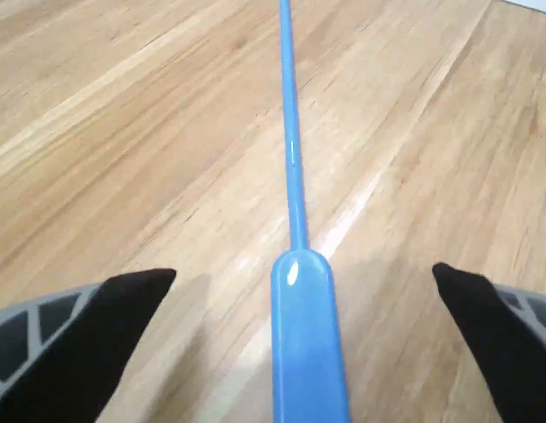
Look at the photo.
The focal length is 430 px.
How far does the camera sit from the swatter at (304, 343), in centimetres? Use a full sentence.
Relative to the camera, the swatter at (304, 343) sits at a depth of 13.3 cm.

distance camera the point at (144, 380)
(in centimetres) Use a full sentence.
Along the camera's viewing axis, the point at (144, 380) is 13.5 cm out.

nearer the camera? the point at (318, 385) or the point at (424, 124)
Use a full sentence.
Between the point at (318, 385) and the point at (424, 124), the lens is nearest to the point at (318, 385).

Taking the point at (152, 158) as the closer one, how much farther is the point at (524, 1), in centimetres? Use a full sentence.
Relative to the point at (152, 158), the point at (524, 1) is further back by 7.7 cm.

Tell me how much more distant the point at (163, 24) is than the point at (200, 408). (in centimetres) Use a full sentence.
The distance from the camera to the point at (163, 24) exceeds that to the point at (200, 408) by 14.2 cm.

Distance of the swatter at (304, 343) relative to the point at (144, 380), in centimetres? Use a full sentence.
From the point at (144, 380) to the swatter at (304, 343) it is 5.1 cm.

